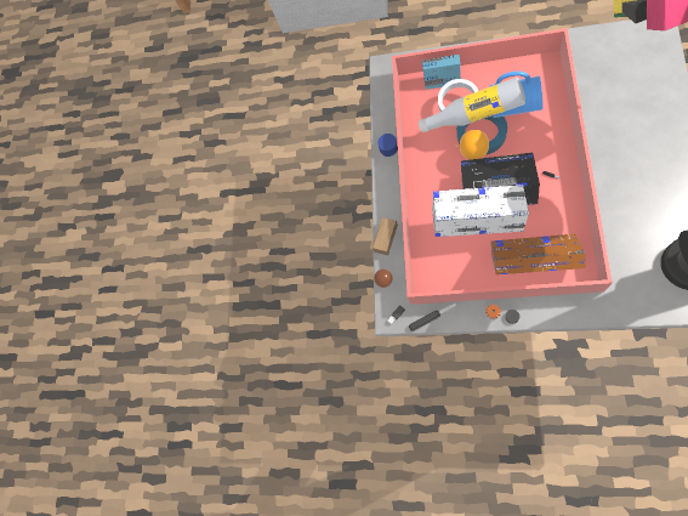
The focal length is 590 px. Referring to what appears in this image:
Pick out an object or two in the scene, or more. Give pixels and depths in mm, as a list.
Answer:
- cap (387, 145): 1408 mm
- block (385, 236): 1342 mm
- box (479, 210): 1216 mm

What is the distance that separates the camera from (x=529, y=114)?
1389mm

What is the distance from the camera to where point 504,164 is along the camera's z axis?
1293mm

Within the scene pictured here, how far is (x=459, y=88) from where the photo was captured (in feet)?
4.742

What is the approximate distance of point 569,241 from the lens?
1.243 meters

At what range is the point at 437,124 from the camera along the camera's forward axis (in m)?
1.341

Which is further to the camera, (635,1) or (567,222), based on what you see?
(567,222)

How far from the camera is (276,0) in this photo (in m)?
2.341

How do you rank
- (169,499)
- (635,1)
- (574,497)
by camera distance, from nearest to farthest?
(635,1) → (574,497) → (169,499)

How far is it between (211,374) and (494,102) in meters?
1.431

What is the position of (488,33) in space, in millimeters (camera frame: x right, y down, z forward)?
(571, -890, 2336)

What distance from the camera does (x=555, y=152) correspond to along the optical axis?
1.351 meters

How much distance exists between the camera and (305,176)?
91.21 inches

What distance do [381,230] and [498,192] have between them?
0.887 ft

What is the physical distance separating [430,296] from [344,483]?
0.990 metres

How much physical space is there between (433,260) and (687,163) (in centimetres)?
57.4

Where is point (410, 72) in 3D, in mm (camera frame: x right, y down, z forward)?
(168, -469, 1480)
